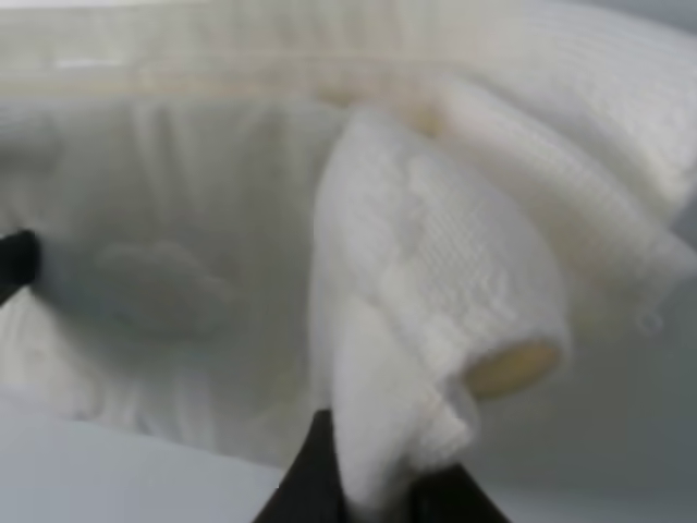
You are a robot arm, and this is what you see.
more distant of point (13, 496) / point (28, 248): point (13, 496)
distance camera to point (15, 439): 27.6cm
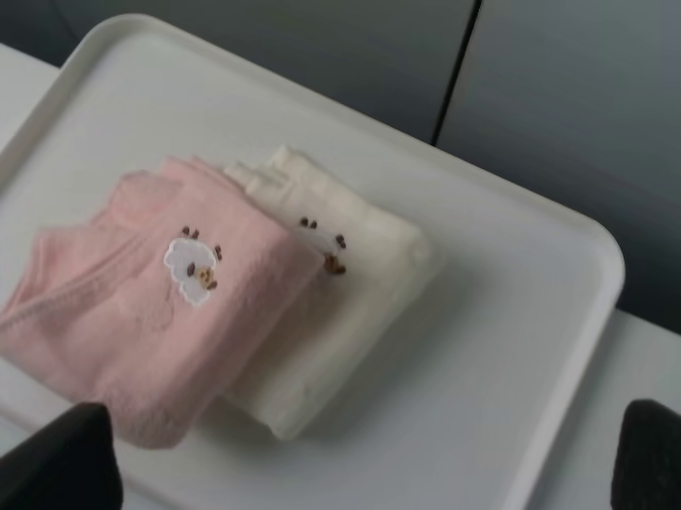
more distant of point (192, 26) / point (434, 199): point (192, 26)
distance camera to point (193, 342): 31.5cm
